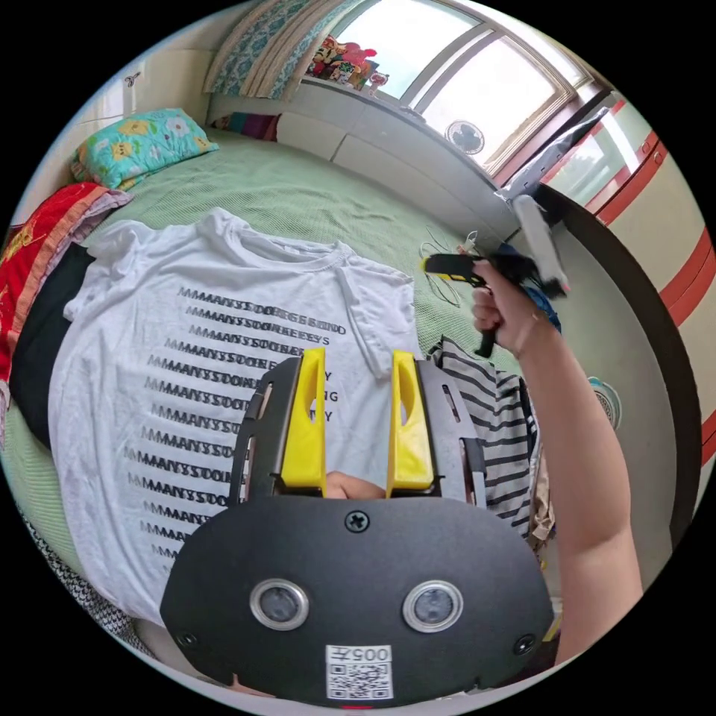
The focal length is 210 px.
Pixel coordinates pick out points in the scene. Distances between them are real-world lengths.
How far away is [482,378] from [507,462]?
0.575 feet

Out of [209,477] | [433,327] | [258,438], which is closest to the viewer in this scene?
[258,438]

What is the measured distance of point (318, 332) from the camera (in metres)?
0.300

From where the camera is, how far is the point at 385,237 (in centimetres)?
61.1

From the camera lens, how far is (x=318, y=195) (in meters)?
0.539

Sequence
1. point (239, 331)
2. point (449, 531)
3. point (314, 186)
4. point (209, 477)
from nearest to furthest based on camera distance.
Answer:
1. point (449, 531)
2. point (209, 477)
3. point (239, 331)
4. point (314, 186)

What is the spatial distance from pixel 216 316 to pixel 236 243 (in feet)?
0.482

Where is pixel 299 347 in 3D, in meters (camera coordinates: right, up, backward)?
(-0.083, 0.021, -0.275)

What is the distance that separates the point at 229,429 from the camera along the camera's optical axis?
19.4cm

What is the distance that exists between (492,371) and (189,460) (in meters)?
0.541

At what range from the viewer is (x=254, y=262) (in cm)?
28.9

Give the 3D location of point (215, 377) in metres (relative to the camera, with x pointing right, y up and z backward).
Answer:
(-0.168, -0.017, -0.207)

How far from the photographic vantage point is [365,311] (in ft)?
1.175

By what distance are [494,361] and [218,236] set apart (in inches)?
28.13

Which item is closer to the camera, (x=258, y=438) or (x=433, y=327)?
(x=258, y=438)

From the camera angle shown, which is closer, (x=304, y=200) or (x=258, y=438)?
(x=258, y=438)

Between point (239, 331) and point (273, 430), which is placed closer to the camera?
point (273, 430)

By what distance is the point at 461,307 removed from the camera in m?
0.585

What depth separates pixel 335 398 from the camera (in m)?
0.272

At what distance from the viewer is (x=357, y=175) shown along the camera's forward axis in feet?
2.867

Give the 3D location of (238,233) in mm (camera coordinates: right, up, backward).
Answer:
(-214, 226, -287)

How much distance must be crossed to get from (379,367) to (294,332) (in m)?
0.136

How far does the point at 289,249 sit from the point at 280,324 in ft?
0.564
